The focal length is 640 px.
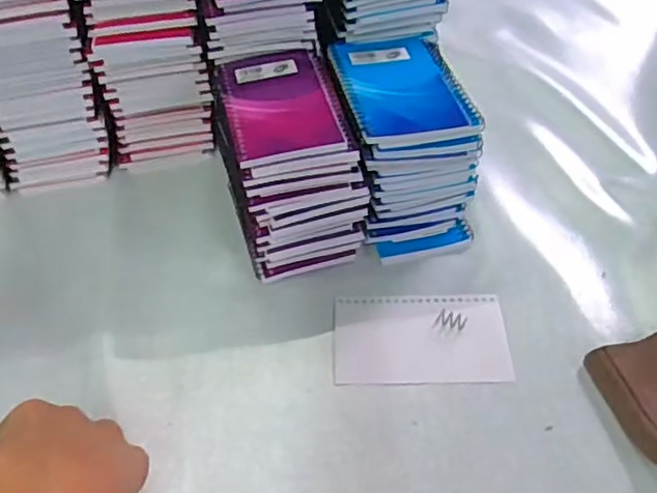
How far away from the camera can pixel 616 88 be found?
0.673 metres

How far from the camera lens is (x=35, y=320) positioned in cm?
51.0

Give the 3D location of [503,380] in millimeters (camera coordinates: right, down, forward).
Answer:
(126, 97, 462)

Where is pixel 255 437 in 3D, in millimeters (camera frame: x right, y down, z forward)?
(-50, 131, 437)

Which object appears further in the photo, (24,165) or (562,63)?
(562,63)

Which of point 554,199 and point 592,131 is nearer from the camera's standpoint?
point 554,199

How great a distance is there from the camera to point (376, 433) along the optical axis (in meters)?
0.434

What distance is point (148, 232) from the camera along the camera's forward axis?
0.567 m

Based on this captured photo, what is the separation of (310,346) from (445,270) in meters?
0.132

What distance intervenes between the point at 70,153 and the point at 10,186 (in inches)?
2.56

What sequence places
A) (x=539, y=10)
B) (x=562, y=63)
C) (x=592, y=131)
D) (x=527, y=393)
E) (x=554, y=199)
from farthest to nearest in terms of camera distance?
(x=539, y=10) → (x=562, y=63) → (x=592, y=131) → (x=554, y=199) → (x=527, y=393)

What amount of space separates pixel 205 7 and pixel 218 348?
0.274 metres

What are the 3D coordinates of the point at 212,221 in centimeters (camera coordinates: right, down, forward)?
(-10.2, -2.3, 56.6)

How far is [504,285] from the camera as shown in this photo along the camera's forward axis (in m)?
0.518

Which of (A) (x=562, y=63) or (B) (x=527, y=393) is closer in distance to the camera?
(B) (x=527, y=393)

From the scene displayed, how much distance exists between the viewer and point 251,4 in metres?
0.515

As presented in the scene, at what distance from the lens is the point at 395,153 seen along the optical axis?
0.488 meters

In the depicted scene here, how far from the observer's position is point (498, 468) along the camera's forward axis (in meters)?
0.418

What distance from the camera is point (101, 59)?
0.528 m

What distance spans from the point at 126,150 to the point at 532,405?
42.9 cm

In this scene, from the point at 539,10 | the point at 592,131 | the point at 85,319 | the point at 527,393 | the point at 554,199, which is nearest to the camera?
the point at 527,393

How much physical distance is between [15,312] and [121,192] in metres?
0.148

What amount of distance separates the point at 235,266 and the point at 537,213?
26.8 centimetres
